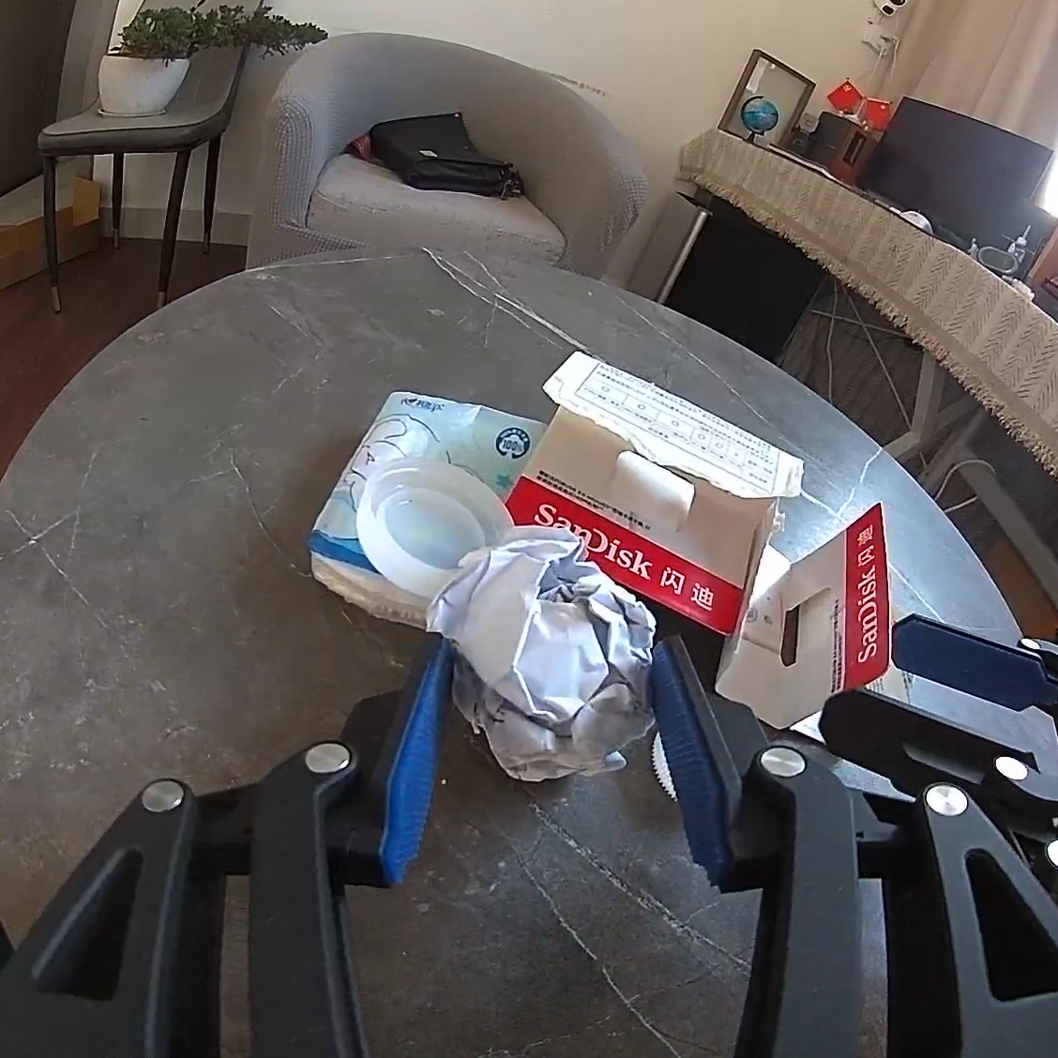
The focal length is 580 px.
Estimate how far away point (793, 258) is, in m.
1.437
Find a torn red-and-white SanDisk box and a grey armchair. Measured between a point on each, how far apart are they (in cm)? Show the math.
Torn red-and-white SanDisk box: at (652, 452), depth ≈ 14.4 cm
Grey armchair: at (319, 198), depth ≈ 81.9 cm
Offset across the image ≈ 65.3 cm
Depth offset = 81.9 - 14.4 = 67.5 cm
Distance = √(offset across the image² + depth offset²) = √(65.3² + 67.5²) = 93.9 cm
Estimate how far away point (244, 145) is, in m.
1.140
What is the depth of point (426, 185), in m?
0.982
